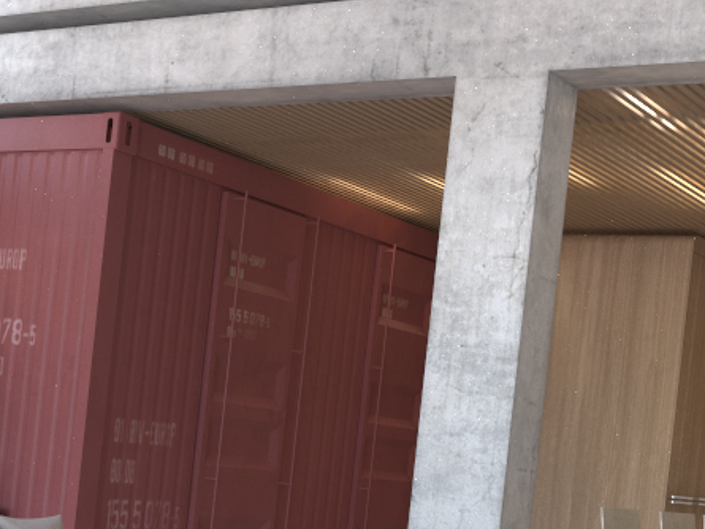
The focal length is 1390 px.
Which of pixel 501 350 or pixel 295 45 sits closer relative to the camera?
pixel 501 350

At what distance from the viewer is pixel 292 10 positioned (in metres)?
7.93

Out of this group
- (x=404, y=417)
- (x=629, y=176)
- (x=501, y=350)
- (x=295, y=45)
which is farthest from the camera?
(x=404, y=417)

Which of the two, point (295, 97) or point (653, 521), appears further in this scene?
point (653, 521)

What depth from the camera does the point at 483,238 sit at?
6.98 metres

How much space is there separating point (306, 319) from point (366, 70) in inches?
122

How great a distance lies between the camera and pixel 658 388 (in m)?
10.4

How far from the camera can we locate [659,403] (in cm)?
1040

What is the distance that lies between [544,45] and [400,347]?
467 cm

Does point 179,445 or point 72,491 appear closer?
point 72,491

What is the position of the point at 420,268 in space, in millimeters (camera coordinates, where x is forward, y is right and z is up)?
(11517, 561, -39)

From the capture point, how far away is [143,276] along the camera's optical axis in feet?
29.3

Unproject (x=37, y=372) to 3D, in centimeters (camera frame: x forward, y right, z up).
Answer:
(879, -196, -68)

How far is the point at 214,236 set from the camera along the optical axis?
31.1 feet

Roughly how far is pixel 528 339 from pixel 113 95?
3184 mm

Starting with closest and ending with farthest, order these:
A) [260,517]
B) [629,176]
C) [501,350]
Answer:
[501,350], [629,176], [260,517]

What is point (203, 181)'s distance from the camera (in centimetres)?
939

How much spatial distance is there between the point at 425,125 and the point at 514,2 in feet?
4.55

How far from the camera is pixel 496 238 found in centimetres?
694

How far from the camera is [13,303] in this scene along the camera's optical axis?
9004mm

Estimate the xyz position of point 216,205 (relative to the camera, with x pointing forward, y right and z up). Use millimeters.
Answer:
(9489, -901, 379)

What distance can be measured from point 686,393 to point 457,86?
4308 millimetres

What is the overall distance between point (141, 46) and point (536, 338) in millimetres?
3139
